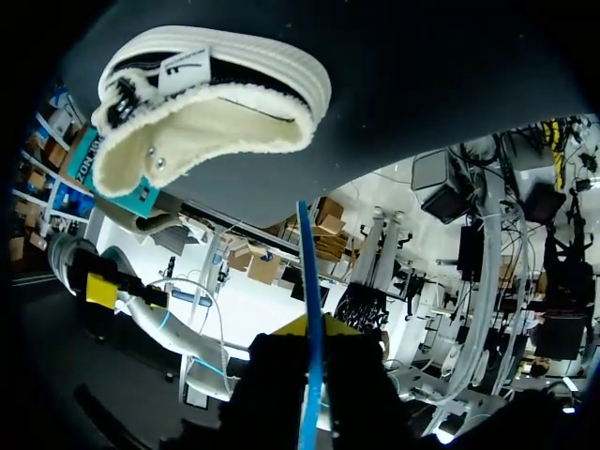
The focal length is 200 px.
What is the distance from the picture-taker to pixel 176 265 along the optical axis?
2772 mm

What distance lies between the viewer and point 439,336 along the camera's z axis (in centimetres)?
359.2

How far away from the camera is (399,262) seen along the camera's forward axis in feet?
9.986

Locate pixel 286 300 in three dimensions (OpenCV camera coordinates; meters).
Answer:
(-0.469, 1.083, 3.386)

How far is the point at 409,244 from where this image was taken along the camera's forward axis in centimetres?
239.8

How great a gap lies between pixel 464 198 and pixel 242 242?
1.531 metres

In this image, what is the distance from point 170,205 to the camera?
62.38 inches

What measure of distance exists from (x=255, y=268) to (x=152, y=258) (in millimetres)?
2569

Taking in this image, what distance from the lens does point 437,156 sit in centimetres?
74.9

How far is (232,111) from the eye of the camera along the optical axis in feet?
0.445

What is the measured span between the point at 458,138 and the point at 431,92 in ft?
0.155

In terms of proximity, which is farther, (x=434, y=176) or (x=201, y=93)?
(x=434, y=176)

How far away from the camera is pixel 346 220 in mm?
2458

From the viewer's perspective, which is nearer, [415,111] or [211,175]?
[415,111]

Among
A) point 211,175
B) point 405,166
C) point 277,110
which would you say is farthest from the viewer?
point 405,166

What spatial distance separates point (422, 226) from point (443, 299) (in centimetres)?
334.9

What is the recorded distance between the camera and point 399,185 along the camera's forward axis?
1373mm

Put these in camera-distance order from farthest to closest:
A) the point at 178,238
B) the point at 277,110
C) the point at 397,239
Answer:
the point at 178,238 → the point at 397,239 → the point at 277,110

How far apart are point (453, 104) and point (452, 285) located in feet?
15.978

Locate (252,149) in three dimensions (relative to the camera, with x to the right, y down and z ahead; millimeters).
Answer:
(-47, -71, 138)

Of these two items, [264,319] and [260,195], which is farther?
[264,319]

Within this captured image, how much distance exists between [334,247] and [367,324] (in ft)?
5.349

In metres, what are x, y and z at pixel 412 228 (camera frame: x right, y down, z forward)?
(1.091, -0.127, 1.970)
